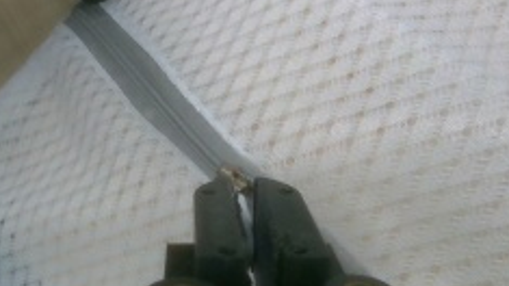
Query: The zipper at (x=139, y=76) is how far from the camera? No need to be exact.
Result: about 7 in
